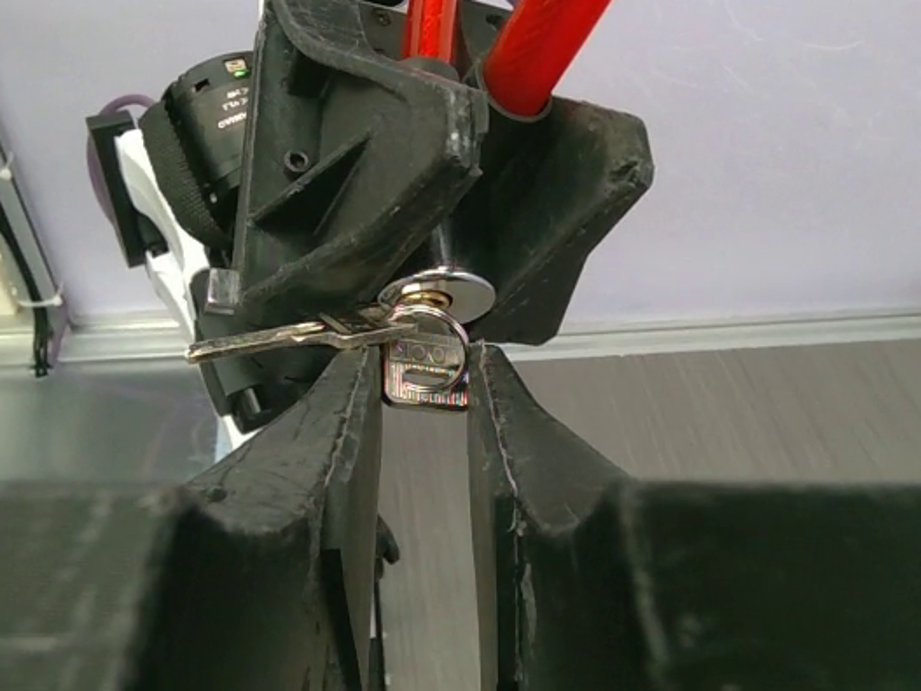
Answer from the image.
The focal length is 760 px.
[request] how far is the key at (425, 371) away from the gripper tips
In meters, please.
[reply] 0.004 meters
